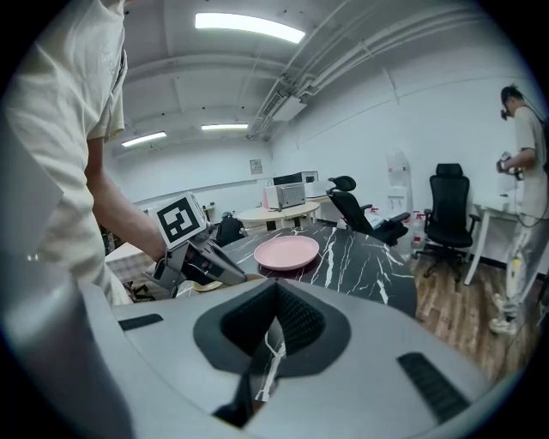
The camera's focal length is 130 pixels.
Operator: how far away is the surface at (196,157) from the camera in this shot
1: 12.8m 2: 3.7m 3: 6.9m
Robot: 2
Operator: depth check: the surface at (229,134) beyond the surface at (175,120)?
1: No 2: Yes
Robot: 2
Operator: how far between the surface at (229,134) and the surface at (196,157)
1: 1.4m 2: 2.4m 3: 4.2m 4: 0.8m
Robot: 1
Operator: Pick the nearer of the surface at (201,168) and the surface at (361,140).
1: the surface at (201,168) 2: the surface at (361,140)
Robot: 2
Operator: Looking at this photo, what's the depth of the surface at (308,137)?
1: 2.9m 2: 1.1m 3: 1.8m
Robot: 1
